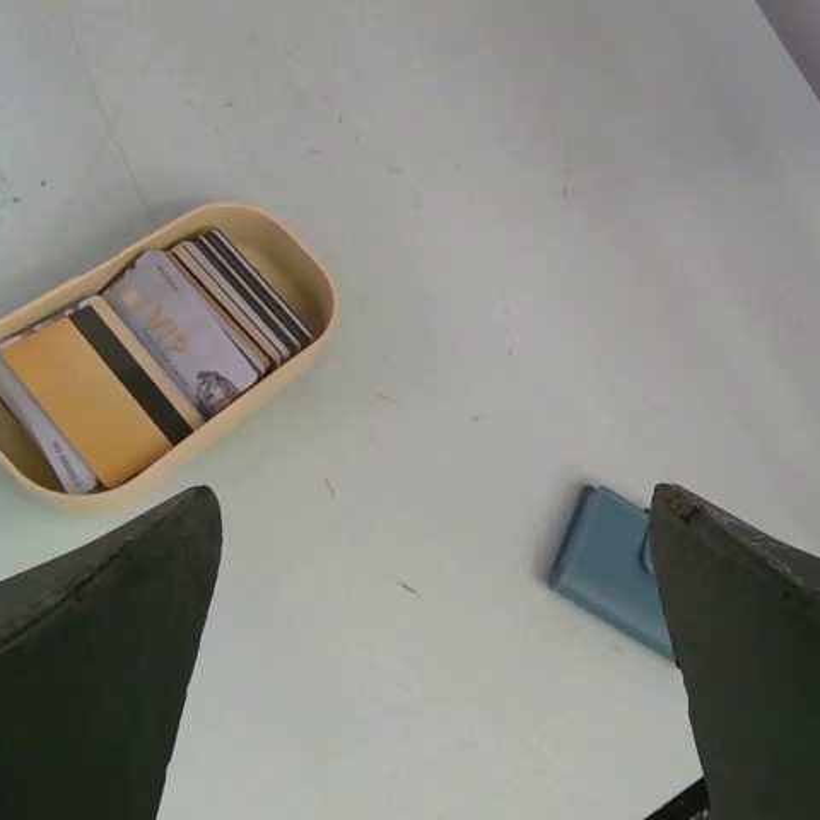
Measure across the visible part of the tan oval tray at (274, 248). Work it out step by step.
True span ≈ 10.9 cm
Opposite edges: (92, 270), (213, 442)
Apparent span = √((213 − 92)² + (442 − 270)²) = 210 px
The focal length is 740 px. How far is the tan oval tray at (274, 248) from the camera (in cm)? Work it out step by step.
Depth = focal length × true span ÷ apparent span = 740 × 10.9 ÷ 210 = 38.4 cm
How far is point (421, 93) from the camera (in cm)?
54.9
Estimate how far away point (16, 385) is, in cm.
34.1
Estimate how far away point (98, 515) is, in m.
0.36
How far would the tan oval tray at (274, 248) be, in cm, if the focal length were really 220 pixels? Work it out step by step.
Depth = focal length × true span ÷ apparent span = 220 × 10.9 ÷ 210 = 11.4 cm
